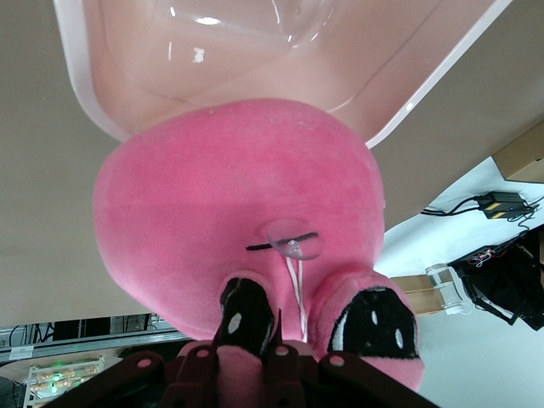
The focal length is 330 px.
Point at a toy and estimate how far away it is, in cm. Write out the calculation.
Location: (239, 212)
Edge pixels: (129, 293), (383, 230)
Span in the image = √((383 - 129)² + (293 - 230)²) = 262 px
Physical span ≈ 15.8 cm
Distance from the camera = focal length · physical span / span in the image = 330 · 15.8 / 262 = 19.9 cm
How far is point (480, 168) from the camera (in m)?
0.670
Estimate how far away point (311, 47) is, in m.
0.323
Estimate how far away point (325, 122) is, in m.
0.194
